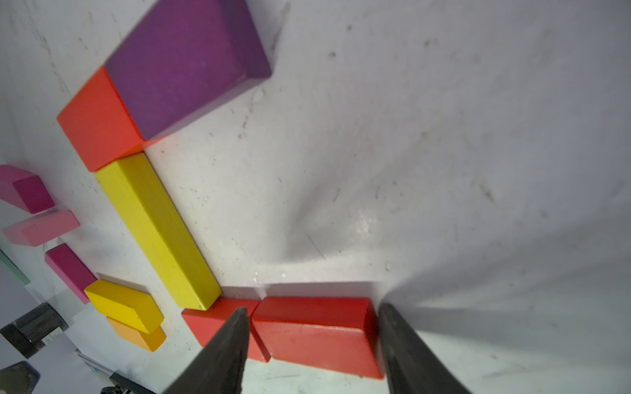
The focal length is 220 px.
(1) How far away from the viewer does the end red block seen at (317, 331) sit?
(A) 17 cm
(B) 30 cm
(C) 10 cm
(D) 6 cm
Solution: C
